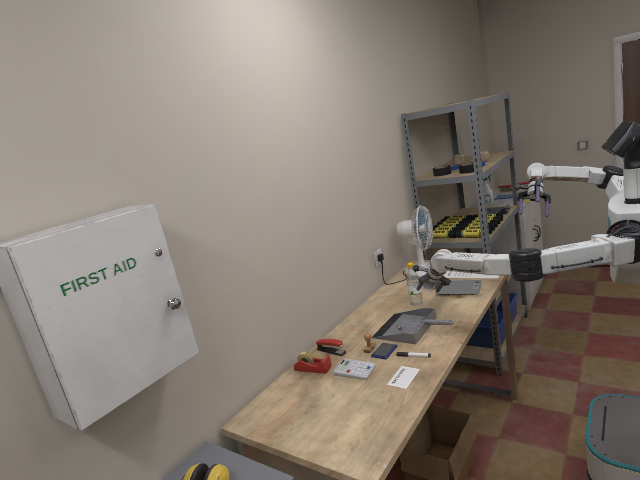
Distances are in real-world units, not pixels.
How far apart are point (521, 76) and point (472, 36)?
60.6 cm

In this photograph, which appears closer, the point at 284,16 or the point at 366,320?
the point at 284,16

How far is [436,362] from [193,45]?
143.8cm

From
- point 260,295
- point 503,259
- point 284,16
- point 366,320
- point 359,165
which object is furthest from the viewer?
point 359,165

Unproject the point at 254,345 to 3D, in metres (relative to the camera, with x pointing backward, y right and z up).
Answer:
(-1.679, -0.255, -0.410)

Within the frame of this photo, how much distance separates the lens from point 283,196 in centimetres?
182.6

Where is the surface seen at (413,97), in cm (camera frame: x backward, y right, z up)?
(-289.7, 62.7, 95.6)

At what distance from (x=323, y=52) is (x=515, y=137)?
2.908m

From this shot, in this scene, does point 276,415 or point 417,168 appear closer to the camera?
point 276,415

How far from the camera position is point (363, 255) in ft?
7.708

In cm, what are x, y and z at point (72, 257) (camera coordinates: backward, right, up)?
(-100.1, -57.4, -4.1)

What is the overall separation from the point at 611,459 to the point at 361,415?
1.193 meters

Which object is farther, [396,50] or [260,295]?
[396,50]

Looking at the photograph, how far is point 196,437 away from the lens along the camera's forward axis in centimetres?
145.5

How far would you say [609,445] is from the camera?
1.879 metres

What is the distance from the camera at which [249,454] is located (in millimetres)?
1549

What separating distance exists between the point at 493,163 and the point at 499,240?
102.4cm

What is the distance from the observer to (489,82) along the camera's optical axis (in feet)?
13.891

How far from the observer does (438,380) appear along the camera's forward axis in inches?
60.63

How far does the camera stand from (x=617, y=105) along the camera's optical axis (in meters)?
3.716

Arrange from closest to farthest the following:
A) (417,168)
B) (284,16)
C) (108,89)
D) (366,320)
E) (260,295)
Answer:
(108,89)
(260,295)
(284,16)
(366,320)
(417,168)

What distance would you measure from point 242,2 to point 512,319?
286.8cm

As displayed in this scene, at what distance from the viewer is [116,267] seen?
1085 millimetres
